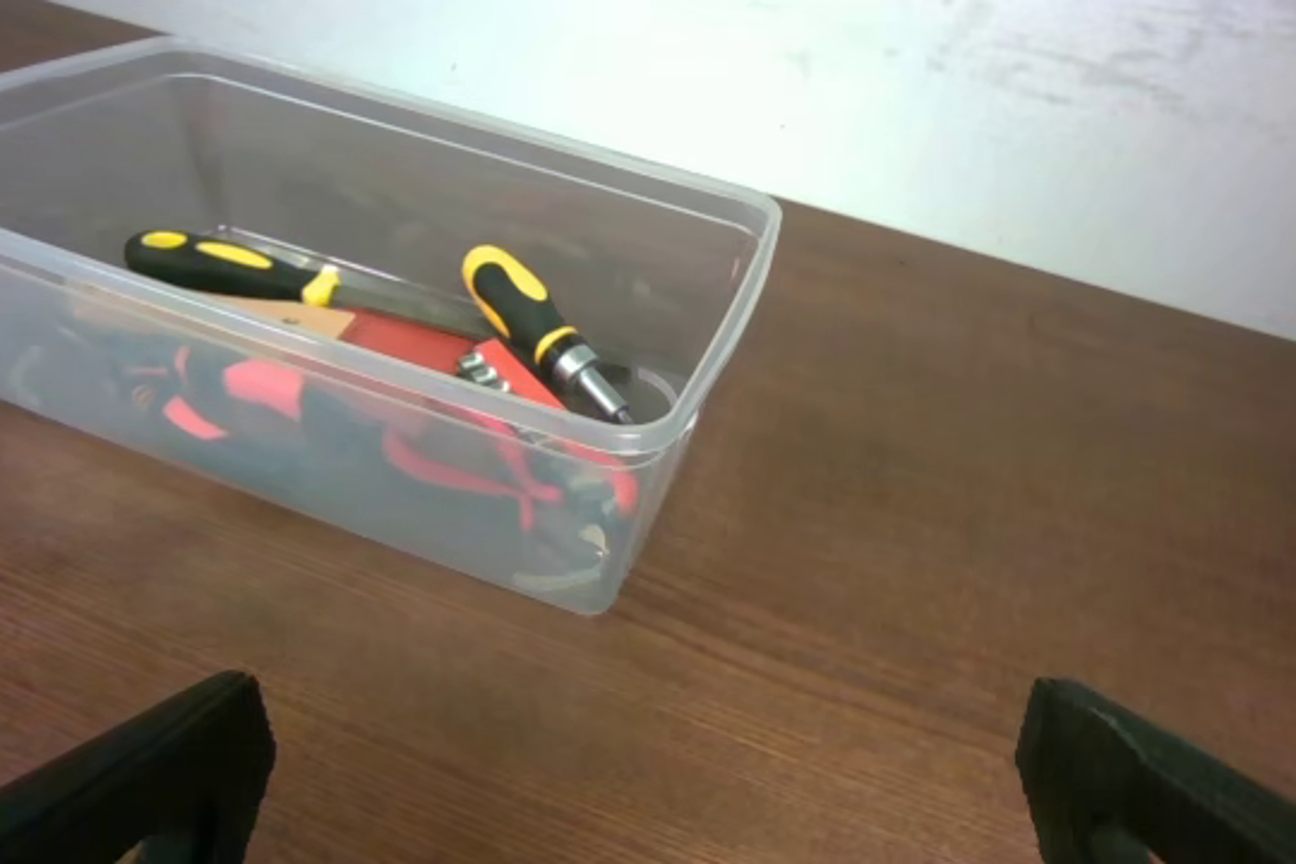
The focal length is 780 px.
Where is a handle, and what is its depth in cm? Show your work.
Location: (210, 265)
Edges: (125, 248), (334, 290)
Size in the image = √((334 − 125)² + (290 − 248)²) = 213 px
Real size ≈ 9.9 cm
Distance from the camera = focal length × real size ÷ size in the image = 780 × 9.9 ÷ 213 = 36.3 cm
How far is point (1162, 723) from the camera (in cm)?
28.4
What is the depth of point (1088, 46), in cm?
48.8
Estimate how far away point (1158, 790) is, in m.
0.07
